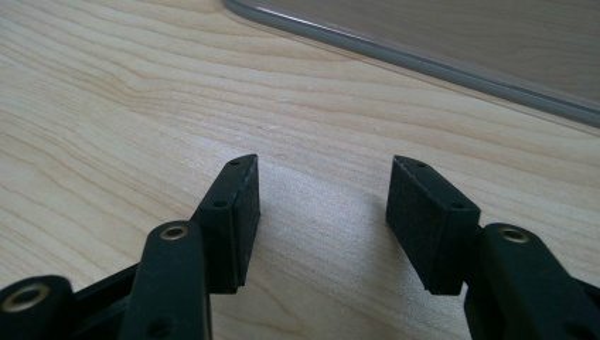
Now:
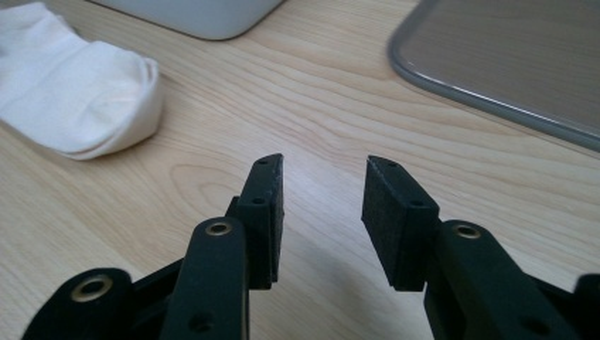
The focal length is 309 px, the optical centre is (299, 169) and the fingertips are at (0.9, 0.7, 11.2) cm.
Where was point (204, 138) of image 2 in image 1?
out of view
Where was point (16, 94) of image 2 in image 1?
out of view
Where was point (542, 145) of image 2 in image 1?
[363, 68]
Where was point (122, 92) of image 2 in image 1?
out of view
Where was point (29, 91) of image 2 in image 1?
out of view
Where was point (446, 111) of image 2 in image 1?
[271, 41]
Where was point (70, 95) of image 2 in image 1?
out of view
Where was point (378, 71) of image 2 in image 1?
[205, 5]
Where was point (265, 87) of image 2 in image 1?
[65, 29]
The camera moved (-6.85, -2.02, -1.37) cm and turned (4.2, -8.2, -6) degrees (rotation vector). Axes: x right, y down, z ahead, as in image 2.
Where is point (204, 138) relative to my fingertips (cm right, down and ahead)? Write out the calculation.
Match in image 1: out of view, so can't triangulate
Depth ≈ 17.3 cm
Right of the camera = (x − centre x) × depth / focal length = (204 − 299) × 17.3 / 309 = -5.3 cm
Down from the camera = (y − centre y) × depth / focal length = (138 − 169) × 17.3 / 309 = -1.7 cm
From the fingertips = (right, down, depth) − fingertips = (-5.3, -1.7, 17.3) − (0.9, 0.7, 11.2) = (-6.2, -2.4, 6.1) cm
Between the fingers? no
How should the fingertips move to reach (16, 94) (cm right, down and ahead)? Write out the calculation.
Match in image 1: out of view, so can't triangulate
Depth ≈ 19.4 cm
Right of the camera ≈ -18.0 cm
Down from the camera ≈ -4.8 cm
From the fingertips = (right, down, depth) − fingertips = (-18.0, -4.8, 19.4) − (0.9, 0.7, 11.2) = (-18.9, -5.5, 8.2) cm
Between the fingers? no
